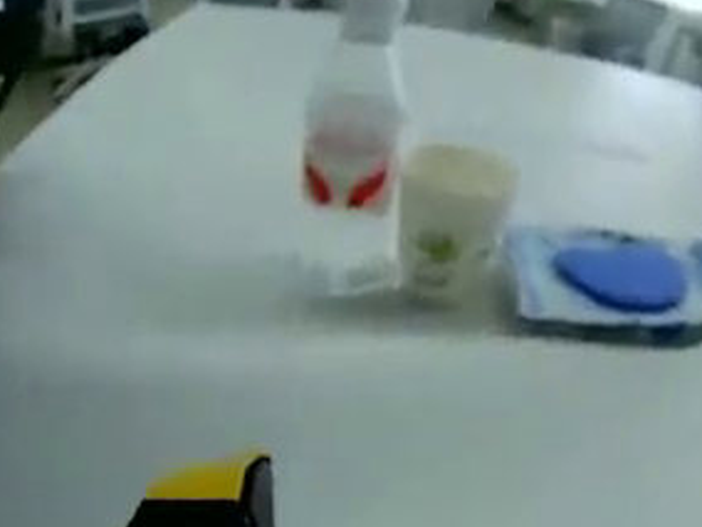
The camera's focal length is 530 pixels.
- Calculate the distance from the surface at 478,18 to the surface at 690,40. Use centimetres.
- 204.0 cm
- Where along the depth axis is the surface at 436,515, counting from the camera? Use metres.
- I'd say 0.211 m.
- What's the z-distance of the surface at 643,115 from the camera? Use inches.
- 30.0 in from the camera.
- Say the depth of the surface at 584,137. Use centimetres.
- About 61.6 cm.
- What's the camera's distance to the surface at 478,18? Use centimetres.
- Roughly 132.1 cm from the viewpoint.
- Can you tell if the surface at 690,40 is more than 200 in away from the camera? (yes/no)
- No.
